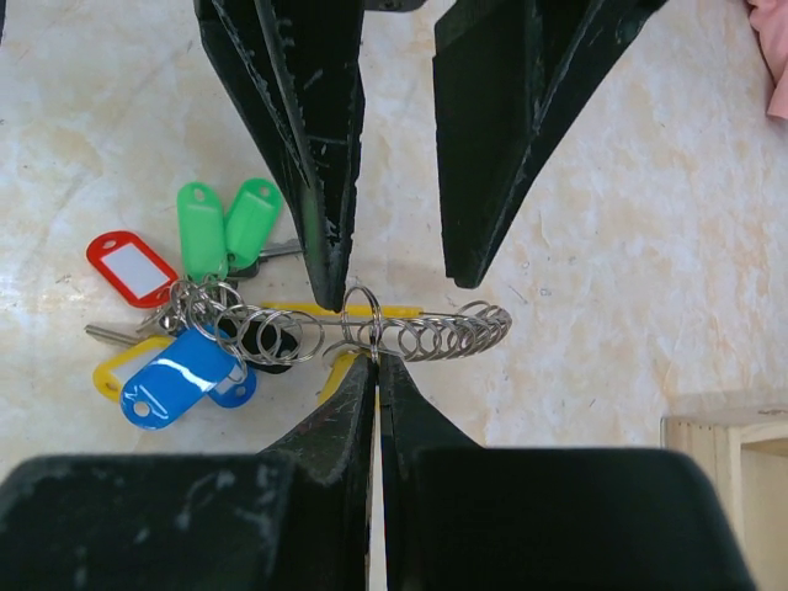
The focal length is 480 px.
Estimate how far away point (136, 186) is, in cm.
21.6
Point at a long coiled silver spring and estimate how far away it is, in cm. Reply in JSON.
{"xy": [176, 317], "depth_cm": 18.9}
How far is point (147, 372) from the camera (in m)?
0.173
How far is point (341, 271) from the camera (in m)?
0.122
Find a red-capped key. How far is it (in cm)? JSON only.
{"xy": [121, 257], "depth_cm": 20.0}
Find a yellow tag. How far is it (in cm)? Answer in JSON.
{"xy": [113, 372], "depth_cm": 19.2}
